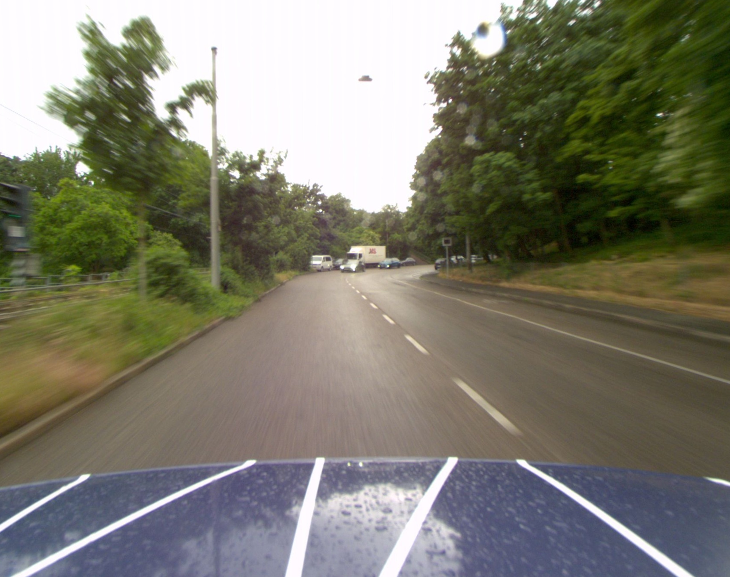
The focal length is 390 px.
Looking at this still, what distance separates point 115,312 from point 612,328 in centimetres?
1117

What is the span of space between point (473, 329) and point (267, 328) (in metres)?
4.95

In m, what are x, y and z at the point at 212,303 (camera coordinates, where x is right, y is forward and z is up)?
(-4.33, 10.60, -0.41)

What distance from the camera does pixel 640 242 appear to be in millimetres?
19849

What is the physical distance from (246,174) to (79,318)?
456 inches

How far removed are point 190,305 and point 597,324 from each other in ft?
34.5

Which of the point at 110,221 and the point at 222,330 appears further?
the point at 110,221

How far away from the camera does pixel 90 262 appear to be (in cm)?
3901

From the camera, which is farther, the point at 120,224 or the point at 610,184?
the point at 120,224

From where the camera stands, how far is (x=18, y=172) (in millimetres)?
43141

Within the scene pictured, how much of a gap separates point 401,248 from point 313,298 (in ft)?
192

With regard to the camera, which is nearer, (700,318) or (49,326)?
(49,326)

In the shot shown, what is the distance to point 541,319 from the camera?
11.5 meters

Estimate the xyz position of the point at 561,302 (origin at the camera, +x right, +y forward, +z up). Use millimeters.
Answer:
(6661, 14593, -415)

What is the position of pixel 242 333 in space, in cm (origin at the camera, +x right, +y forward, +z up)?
(-291, 896, -105)

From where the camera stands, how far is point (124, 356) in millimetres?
5575

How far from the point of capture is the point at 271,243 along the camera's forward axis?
19.9 meters

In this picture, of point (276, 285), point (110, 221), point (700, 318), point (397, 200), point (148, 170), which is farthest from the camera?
point (397, 200)

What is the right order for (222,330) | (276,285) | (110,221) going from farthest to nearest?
1. (110,221)
2. (276,285)
3. (222,330)

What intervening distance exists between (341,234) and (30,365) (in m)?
61.1

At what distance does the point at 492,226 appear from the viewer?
2106 centimetres

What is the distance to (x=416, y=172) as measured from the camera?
25.9 metres

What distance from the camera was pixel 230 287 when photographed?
13447mm
